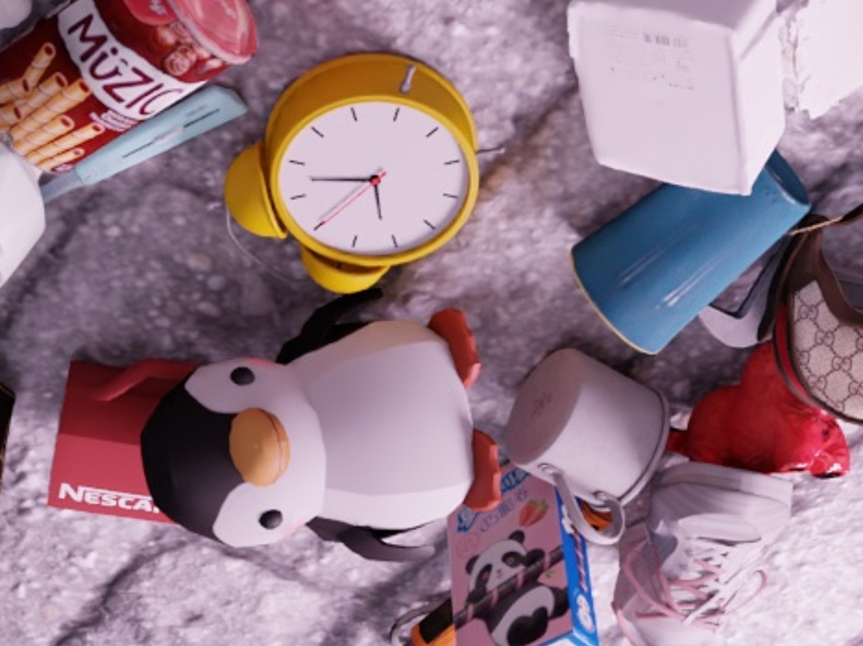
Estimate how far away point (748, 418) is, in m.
1.026
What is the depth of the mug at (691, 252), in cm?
94.6
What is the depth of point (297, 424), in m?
0.893
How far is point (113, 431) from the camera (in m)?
0.967
